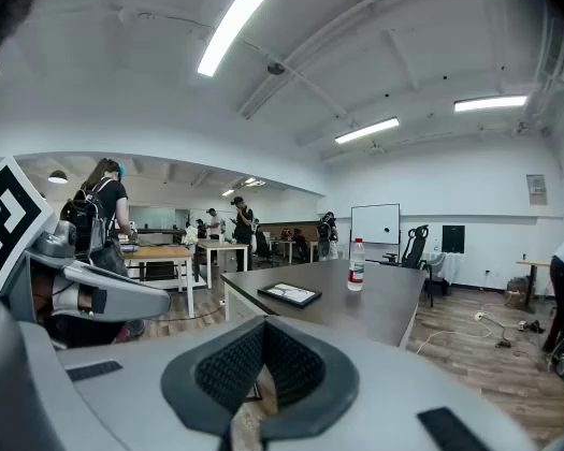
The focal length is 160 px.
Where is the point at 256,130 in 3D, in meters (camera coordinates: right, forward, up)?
(-0.534, 3.288, 2.094)

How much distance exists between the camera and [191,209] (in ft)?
17.244

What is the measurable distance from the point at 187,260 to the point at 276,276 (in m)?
1.189

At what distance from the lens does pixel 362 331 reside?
349 millimetres

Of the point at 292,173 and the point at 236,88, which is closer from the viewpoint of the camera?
the point at 236,88

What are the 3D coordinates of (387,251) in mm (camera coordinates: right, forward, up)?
(2505, 3493, -586)

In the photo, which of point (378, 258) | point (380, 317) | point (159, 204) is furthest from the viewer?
point (159, 204)

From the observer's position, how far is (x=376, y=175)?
3793mm

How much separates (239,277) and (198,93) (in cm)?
347.1

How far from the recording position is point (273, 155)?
141.15 inches

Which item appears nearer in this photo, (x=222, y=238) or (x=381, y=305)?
(x=381, y=305)

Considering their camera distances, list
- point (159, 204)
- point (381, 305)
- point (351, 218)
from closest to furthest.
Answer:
point (381, 305), point (351, 218), point (159, 204)

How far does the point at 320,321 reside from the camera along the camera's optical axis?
40.3 centimetres

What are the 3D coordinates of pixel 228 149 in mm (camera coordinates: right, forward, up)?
(-1012, 2900, 1477)

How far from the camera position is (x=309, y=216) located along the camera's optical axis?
5.280m

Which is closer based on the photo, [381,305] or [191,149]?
[381,305]

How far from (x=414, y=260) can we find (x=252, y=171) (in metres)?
3.101

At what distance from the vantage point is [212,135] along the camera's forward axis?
8.813 feet

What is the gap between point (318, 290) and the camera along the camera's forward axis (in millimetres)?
653

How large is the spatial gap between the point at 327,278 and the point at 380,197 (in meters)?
3.739

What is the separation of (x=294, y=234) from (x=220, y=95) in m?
4.166

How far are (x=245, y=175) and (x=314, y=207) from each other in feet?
8.743

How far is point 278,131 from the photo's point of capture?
12.117ft
